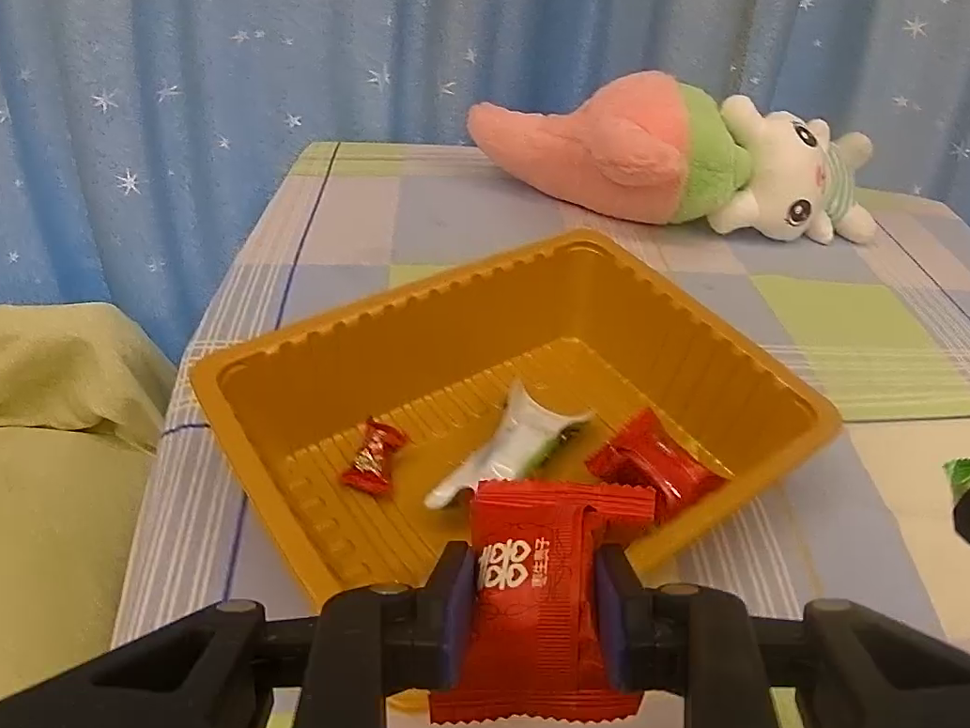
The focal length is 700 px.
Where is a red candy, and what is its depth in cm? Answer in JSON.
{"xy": [369, 473], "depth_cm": 35.5}
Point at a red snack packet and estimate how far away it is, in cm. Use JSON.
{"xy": [536, 533], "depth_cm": 15.1}
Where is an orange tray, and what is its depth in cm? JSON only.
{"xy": [573, 317], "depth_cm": 46.4}
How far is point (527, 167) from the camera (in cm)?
61.5
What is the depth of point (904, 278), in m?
0.614
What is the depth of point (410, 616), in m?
0.101
